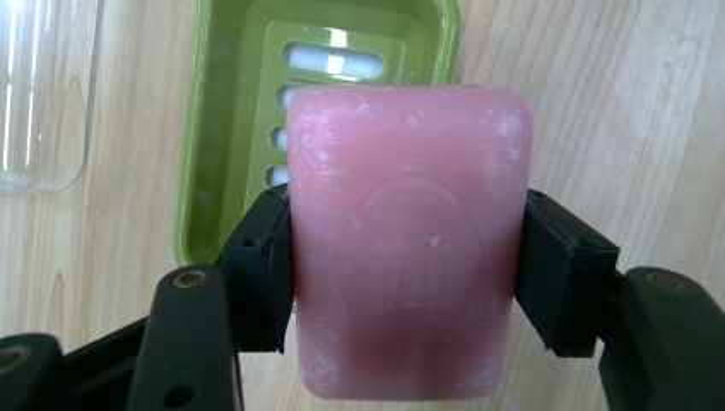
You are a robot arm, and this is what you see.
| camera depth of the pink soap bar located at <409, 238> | 6.9 cm. |
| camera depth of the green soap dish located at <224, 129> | 14.7 cm. |
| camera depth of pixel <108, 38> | 17.0 cm. |
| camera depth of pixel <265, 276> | 6.6 cm. |
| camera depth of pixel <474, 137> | 6.5 cm. |
